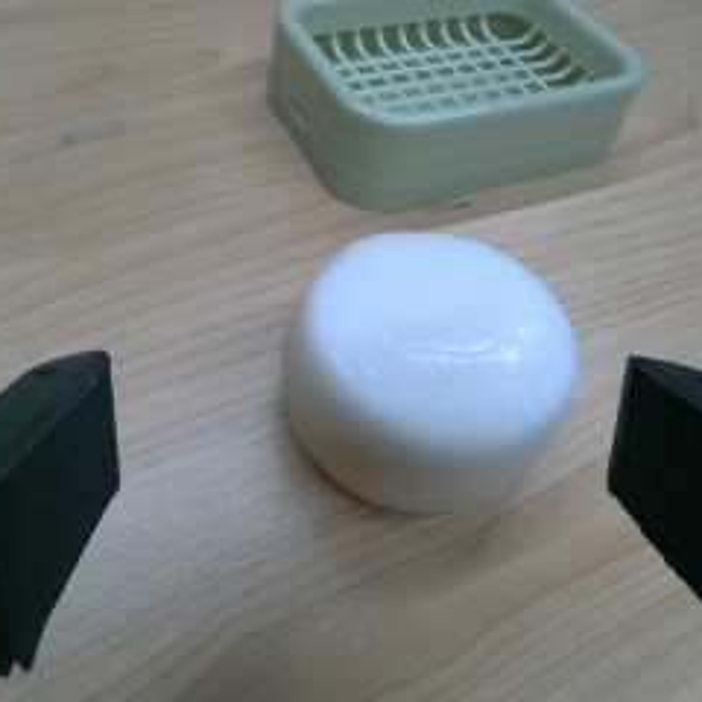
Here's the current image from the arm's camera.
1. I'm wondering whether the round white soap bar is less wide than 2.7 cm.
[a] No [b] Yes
a
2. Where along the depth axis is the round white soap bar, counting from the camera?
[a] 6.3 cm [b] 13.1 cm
b
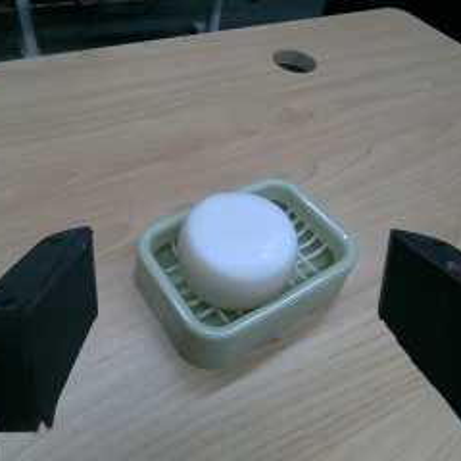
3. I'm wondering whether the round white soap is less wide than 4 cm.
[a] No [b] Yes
a
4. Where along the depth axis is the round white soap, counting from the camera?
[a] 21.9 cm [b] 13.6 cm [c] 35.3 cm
a
